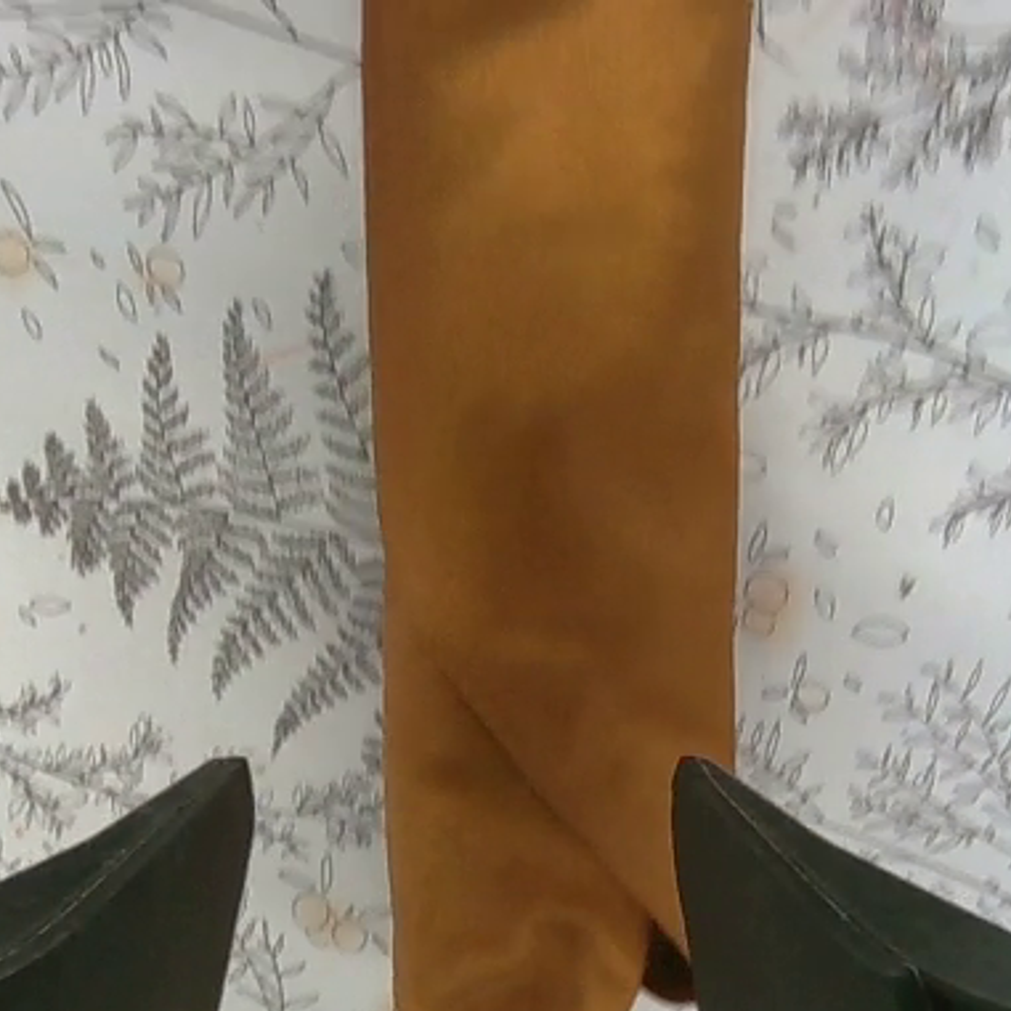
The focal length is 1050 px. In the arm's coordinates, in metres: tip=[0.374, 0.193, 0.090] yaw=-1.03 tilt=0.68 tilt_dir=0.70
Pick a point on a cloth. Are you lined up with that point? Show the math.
Cloth: at (553, 139)
Going straight down, the gripper lands at: (491, 712)
Error right in the image: about 0.010 m
Error up in the image: about 0.095 m
Image right, in the arm's axes = (cos(yaw), sin(yaw)) = (cos(-1.03), sin(-1.03)) = (0.515, -0.857)
Image up, in the arm's axes = (-sin(yaw), cos(yaw)) = (0.857, 0.515)
Move = error right * image right + error up * image up = 0.010 * (0.515, -0.857) + 0.095 * (0.857, 0.515) = (0.087, 0.040) m
Goal = tip + move = (0.374, 0.193) + (0.087, 0.040) = (0.461, 0.233) m
Length of the move = sqrt(0.087^2 + 0.040^2) = 0.096 m
Lined up (within 0.02 m)? 0.096 >= 0.02, so no
